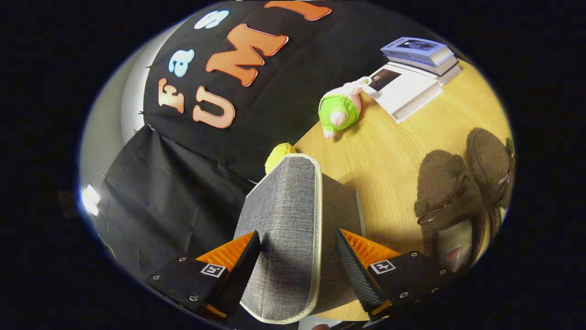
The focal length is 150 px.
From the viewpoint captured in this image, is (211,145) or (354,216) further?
(211,145)

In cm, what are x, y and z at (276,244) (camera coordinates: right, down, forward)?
(-1.9, 8.0, 12.5)

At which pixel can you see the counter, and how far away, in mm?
(379, 151), 282 mm

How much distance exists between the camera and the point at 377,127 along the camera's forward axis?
316 mm

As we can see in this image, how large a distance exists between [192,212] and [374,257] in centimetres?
110.3

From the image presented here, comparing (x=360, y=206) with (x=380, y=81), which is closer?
(x=360, y=206)

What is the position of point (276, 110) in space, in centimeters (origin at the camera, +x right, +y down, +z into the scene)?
(-10.6, -36.2, 72.3)

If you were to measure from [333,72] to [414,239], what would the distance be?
71.6 centimetres

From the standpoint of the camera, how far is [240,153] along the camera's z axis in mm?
1032

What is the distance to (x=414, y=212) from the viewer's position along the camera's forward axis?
0.527ft

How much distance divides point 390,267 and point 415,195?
0.171m

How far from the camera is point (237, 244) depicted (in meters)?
0.110

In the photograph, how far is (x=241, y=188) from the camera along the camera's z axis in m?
1.089

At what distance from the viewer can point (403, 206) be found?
18.4cm

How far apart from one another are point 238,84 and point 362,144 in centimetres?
67.1

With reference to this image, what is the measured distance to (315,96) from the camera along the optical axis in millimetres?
634

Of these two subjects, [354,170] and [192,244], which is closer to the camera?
[354,170]

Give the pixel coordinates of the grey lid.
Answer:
(284,228)

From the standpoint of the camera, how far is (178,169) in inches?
34.64
